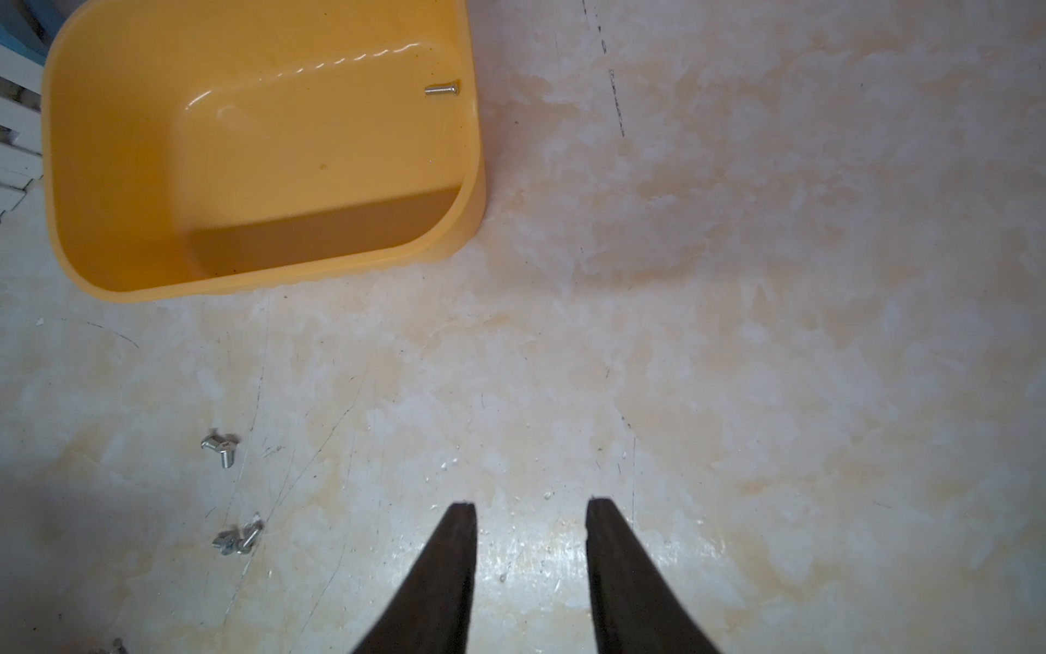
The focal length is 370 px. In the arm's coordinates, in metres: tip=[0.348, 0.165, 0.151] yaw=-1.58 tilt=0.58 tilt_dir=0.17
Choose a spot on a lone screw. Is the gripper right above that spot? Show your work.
Lone screw: pixel (442, 88)
Where the gripper would land: (553, 433)
Gap right in the picture ≈ -0.073 m
Gap up in the picture ≈ 0.211 m
Picture right, in the arm's axes = (cos(yaw), sin(yaw)) = (cos(-1.58), sin(-1.58)) = (-0.009, -1.000)
Picture up, in the arm's axes = (-sin(yaw), cos(yaw)) = (1.000, -0.009)
Move = gap right · picture right + gap up · picture up = -0.073 · (-0.009, -1.000) + 0.211 · (1.000, -0.009) = (0.212, 0.071) m
New position = tip + move = (0.348, 0.165) + (0.212, 0.071) = (0.560, 0.236) m
Distance to move = √(0.212² + 0.071²) = 0.224 m
Lined up (within 0.02 m)? 0.224 ≥ 0.02, so no
